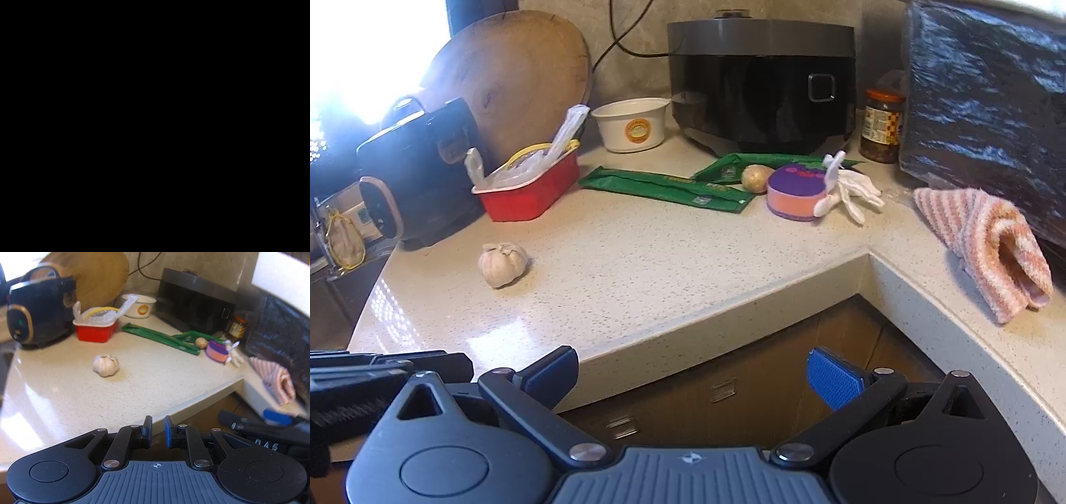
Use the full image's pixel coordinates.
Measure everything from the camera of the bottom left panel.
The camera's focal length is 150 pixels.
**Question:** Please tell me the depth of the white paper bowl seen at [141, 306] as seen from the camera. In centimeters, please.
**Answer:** 54.1

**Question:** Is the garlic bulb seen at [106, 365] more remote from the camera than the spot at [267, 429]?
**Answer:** yes

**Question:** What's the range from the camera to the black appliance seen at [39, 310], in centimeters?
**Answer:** 24.6

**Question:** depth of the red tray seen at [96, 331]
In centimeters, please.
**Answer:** 36.3

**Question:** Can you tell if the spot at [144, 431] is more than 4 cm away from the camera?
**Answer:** yes

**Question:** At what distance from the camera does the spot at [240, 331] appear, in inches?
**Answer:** 22.1

